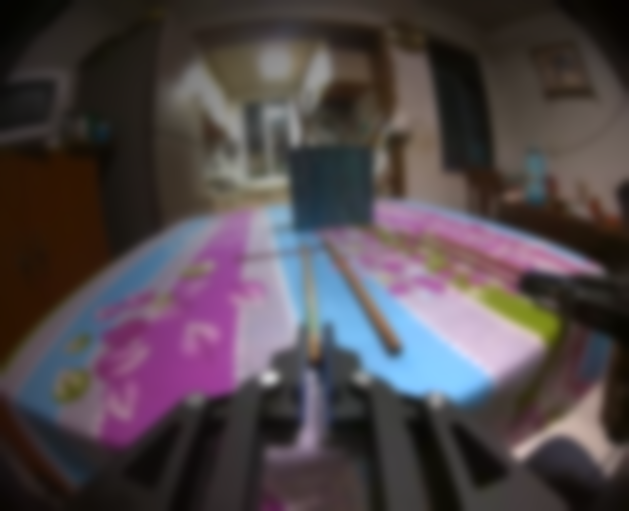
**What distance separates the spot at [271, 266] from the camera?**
254 millimeters.

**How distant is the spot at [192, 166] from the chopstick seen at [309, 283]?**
1190 millimeters.

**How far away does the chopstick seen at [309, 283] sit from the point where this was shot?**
196 millimeters.

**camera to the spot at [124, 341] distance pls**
130 millimeters.

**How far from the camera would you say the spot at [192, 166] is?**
1056 millimeters.

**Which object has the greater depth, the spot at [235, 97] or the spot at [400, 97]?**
The spot at [235, 97].

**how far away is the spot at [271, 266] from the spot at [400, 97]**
1771 millimeters.

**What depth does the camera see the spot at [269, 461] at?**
67 millimeters.

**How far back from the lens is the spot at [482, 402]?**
78 millimeters.

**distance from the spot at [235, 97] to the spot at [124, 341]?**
4022 millimeters.

